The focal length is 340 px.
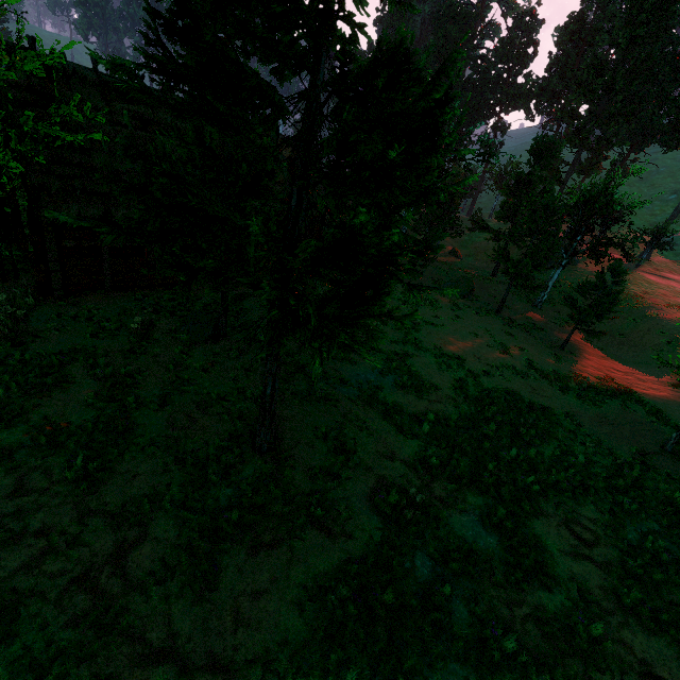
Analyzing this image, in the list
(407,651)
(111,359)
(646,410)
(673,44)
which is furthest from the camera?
(673,44)

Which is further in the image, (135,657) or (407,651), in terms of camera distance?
(407,651)

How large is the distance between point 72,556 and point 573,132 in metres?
59.8

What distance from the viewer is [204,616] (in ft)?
18.5

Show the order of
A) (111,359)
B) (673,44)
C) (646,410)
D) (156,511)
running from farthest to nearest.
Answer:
1. (673,44)
2. (646,410)
3. (111,359)
4. (156,511)

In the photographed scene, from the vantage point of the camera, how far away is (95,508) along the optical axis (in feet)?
22.5

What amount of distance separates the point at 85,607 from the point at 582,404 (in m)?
19.4

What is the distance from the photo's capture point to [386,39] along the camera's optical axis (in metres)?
5.72

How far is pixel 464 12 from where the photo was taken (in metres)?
52.0

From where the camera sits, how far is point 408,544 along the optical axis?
7.24 m

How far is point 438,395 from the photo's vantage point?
14062 millimetres

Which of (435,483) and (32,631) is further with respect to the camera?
(435,483)

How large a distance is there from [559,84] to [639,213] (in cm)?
2629

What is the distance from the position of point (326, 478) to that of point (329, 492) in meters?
0.37

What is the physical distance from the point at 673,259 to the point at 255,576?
193 ft

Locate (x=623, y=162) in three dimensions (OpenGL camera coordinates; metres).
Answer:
(35.99, 22.62, -43.22)

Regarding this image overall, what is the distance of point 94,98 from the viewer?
13523 mm

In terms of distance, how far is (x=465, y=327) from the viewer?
2233 centimetres

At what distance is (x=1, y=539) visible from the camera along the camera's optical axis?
6129mm

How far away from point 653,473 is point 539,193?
31426mm

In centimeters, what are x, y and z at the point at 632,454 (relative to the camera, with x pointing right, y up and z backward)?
(1080, -421, -1255)

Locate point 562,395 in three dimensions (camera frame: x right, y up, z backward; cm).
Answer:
(1111, -278, -1697)

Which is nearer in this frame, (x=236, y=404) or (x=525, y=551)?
(x=525, y=551)
